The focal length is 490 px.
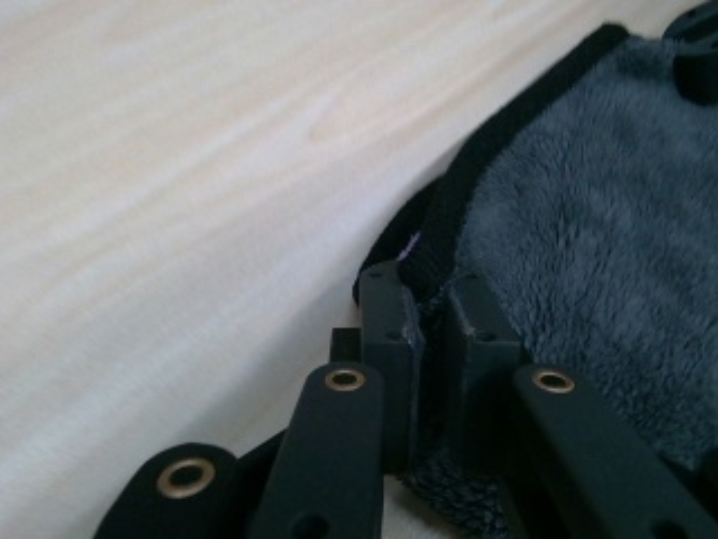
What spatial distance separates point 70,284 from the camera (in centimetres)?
11.5

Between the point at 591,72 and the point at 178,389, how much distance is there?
0.165 m

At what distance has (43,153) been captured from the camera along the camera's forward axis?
13.1cm

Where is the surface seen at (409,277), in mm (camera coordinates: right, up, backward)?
(10, -2, -97)

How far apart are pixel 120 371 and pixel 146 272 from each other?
0.080 ft

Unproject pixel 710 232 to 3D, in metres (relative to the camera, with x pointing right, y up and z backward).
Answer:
(0.094, 0.010, -0.126)

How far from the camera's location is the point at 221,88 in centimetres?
15.1

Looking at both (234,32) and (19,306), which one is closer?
(19,306)

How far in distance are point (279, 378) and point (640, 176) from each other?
0.376ft

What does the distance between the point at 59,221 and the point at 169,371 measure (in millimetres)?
49

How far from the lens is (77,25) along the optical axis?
156 millimetres

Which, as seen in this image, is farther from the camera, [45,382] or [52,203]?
[52,203]

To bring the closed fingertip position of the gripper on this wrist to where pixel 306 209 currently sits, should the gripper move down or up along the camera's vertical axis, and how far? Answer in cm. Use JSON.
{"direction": "up", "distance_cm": 2.4}

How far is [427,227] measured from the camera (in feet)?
0.351

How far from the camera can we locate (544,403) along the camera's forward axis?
64 millimetres

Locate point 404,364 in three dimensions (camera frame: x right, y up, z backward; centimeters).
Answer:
(0.7, -1.5, -7.6)

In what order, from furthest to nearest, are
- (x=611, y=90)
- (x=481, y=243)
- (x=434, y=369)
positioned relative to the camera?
(x=611, y=90) > (x=481, y=243) > (x=434, y=369)

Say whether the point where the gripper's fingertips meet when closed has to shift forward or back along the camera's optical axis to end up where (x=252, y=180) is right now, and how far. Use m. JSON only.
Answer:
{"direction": "forward", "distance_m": 0.024}

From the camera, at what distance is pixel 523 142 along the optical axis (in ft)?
0.462

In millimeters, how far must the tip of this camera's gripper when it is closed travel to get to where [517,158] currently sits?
54

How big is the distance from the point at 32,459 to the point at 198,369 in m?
0.035

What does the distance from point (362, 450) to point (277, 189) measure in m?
0.093

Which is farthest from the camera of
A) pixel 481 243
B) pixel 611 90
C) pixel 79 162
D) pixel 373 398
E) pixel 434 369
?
pixel 611 90

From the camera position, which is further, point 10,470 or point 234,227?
point 234,227

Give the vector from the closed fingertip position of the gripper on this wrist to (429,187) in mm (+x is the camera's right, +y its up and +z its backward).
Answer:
(7, 31, -28)

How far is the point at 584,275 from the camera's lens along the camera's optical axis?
105 millimetres

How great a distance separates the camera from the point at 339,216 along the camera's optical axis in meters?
0.135
